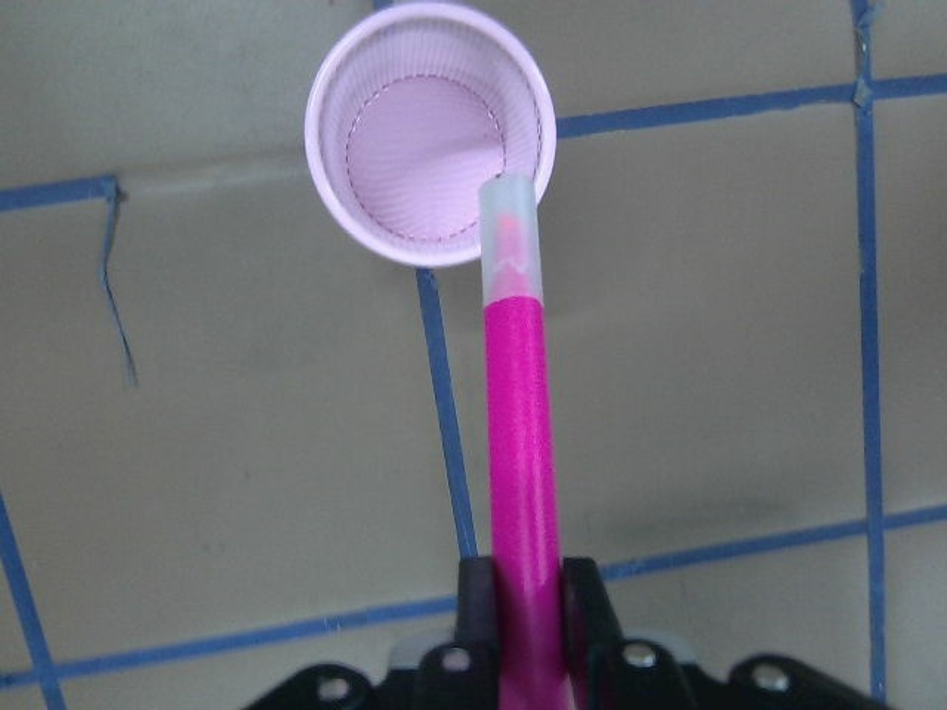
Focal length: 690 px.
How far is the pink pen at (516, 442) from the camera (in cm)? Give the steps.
True span ≈ 1.4 cm
Edge pixels: (491, 444), (551, 441)
Span in the image = √((551 − 491)² + (444 − 441)²) = 60 px
Distance from the camera = focal length × true span ÷ span in the image = 690 × 1.4 ÷ 60 = 16.1 cm
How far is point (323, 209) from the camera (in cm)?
34.4
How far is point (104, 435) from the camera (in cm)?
35.6
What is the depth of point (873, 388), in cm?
39.0
